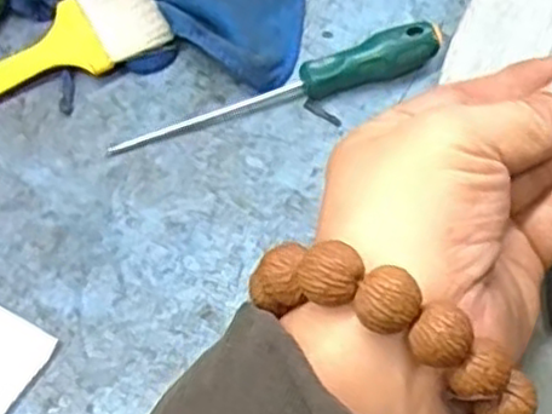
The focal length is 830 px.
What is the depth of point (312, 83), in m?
0.39
